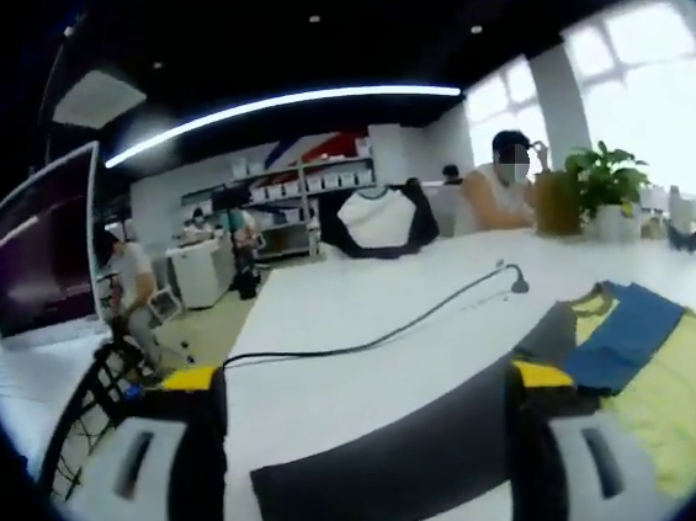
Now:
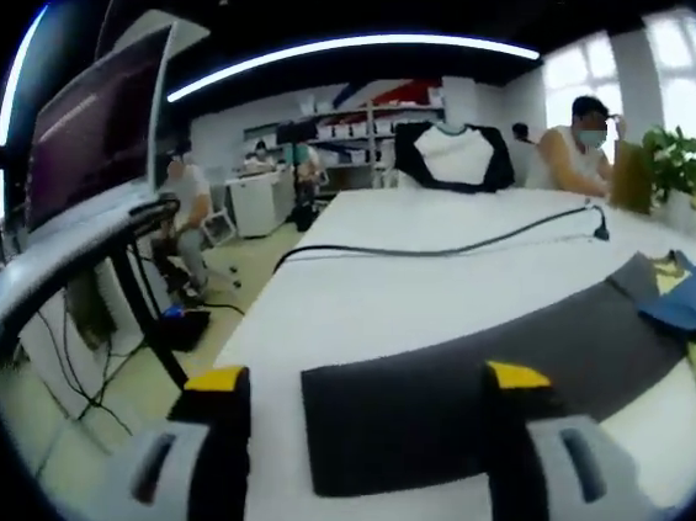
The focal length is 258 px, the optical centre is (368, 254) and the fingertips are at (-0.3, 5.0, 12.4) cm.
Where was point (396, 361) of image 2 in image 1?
[329, 455]
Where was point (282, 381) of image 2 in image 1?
[236, 482]
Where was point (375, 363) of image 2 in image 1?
[312, 459]
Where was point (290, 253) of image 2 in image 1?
[228, 360]
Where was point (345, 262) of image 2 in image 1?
[278, 367]
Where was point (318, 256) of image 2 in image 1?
[254, 362]
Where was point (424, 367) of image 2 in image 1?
[352, 458]
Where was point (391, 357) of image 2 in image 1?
[325, 453]
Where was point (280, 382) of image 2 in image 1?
[234, 483]
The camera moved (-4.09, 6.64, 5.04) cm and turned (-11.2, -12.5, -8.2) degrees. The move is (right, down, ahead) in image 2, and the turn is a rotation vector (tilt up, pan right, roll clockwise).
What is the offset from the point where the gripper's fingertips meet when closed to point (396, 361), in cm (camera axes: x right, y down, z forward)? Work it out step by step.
Same point in image 1: (329, 455)
Lens distortion: too large to triangulate
Depth ≈ 15.7 cm
Right of the camera ≈ 1.8 cm
Down from the camera ≈ 6.9 cm
From the fingertips = (right, down, depth) − fingertips = (1.8, 6.9, 15.7) − (-0.3, 5.0, 12.4) = (2.1, 1.9, 3.3) cm
If I closed now, would that point be between the fingertips? no
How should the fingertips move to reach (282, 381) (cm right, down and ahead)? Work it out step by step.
Same point in image 1: (236, 482)
Lens distortion: too large to triangulate
Depth ≈ 14.4 cm
Right of the camera ≈ -5.5 cm
Down from the camera ≈ 8.1 cm
From the fingertips = (right, down, depth) − fingertips = (-5.5, 8.1, 14.4) − (-0.3, 5.0, 12.4) = (-5.2, 3.1, 2.0) cm
If I closed now, would that point be between the fingertips? no
